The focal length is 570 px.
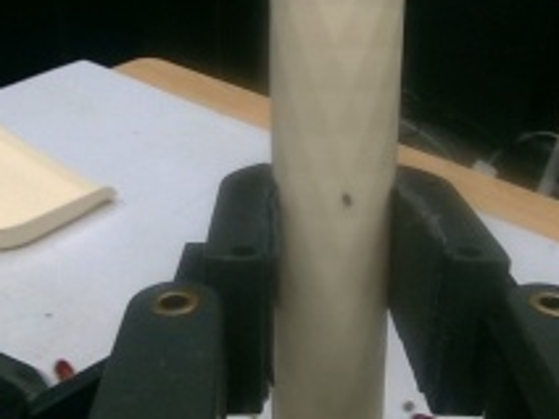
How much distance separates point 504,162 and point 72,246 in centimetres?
167.4

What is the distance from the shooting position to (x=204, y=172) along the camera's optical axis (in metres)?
0.47

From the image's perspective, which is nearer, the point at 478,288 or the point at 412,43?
the point at 478,288

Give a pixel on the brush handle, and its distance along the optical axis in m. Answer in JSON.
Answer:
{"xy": [333, 146], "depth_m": 0.091}

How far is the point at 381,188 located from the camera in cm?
9.5

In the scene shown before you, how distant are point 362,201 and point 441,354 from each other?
0.03m

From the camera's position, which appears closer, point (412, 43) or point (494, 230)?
point (494, 230)

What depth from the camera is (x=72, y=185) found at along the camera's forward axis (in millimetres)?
433

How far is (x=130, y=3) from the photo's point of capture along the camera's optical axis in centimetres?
142.3

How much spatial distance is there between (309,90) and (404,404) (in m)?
0.25

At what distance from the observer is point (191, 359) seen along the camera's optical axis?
0.209ft

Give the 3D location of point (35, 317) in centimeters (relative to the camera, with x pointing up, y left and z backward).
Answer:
(-6.1, 13.8, -32.6)

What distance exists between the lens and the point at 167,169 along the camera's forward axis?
0.47 metres

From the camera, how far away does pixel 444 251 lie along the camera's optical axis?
7.7 cm

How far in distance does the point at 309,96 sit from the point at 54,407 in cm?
5.7

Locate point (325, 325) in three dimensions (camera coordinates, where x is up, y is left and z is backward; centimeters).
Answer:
(-2.0, -0.8, -9.8)

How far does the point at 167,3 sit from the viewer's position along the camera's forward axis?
56.59 inches

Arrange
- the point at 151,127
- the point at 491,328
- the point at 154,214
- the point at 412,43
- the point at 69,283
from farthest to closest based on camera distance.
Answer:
the point at 412,43 → the point at 151,127 → the point at 154,214 → the point at 69,283 → the point at 491,328
